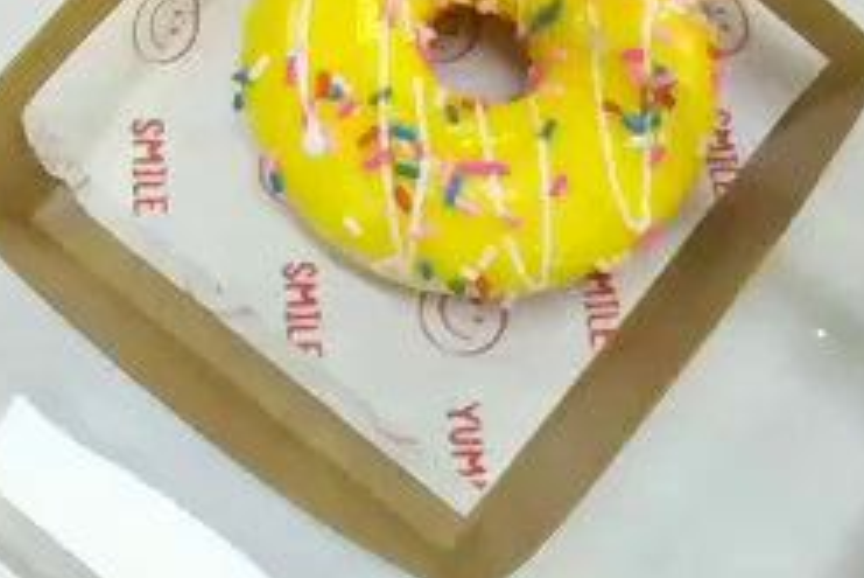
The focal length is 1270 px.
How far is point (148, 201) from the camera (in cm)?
25.3
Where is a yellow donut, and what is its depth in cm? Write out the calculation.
Pixel: (459, 194)
Edge pixels: (253, 14), (705, 137)
Apparent size = sqrt((705 - 253)**2 + (137 - 14)**2) = 468 px
Physical size ~ 8.9 cm
Depth = focal length * physical size / apparent size = 1270 * 8.9 / 468 = 24.2 cm
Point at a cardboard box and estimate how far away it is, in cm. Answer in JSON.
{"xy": [141, 317], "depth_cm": 24.4}
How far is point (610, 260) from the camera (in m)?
0.238
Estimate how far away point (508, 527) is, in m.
0.234
